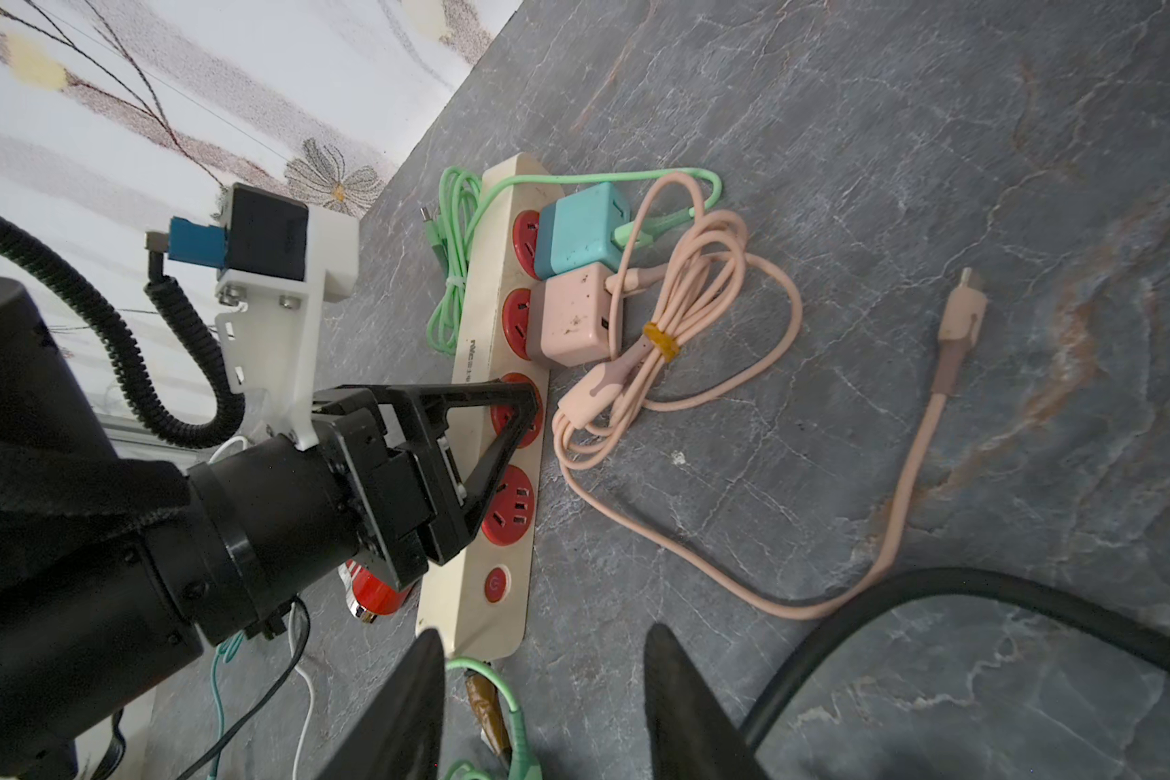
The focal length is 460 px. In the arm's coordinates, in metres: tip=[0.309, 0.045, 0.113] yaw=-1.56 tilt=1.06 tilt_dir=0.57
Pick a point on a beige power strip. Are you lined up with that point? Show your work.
Beige power strip: pixel (482, 624)
Where the gripper would land if lowered vertically: (738, 629)
Error right in the image ≈ -0.102 m
Error up in the image ≈ -0.002 m
Image right, in the arm's axes = (cos(yaw), sin(yaw)) = (cos(-1.56), sin(-1.56)) = (0.011, -1.000)
Image up, in the arm's axes = (-sin(yaw), cos(yaw)) = (1.000, 0.011)
Move = error right × image right + error up × image up = -0.102 × (0.011, -1.000) + (-0.002) × (1.000, 0.011) = (-0.003, 0.102) m
Goal = tip + move = (0.309, 0.045) + (-0.003, 0.102) = (0.306, 0.147) m
Length of the move = √((-0.003)² + 0.102²) = 0.102 m
Lined up (within 0.02 m)? 0.102 ≥ 0.02, so no
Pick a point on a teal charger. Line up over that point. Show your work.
Teal charger: pixel (582, 219)
Where the gripper would land if lowered vertically: (738, 629)
Error right in the image ≈ -0.029 m
Error up in the image ≈ 0.162 m
Image right, in the arm's axes = (cos(yaw), sin(yaw)) = (cos(-1.56), sin(-1.56)) = (0.011, -1.000)
Image up, in the arm's axes = (-sin(yaw), cos(yaw)) = (1.000, 0.011)
Move = error right × image right + error up × image up = -0.029 × (0.011, -1.000) + 0.162 × (1.000, 0.011) = (0.162, 0.031) m
Goal = tip + move = (0.309, 0.045) + (0.162, 0.031) = (0.471, 0.076) m
Length of the move = √(0.162² + 0.031²) = 0.165 m
Lined up before moving (within 0.02 m)? 0.165 ≥ 0.02, so no
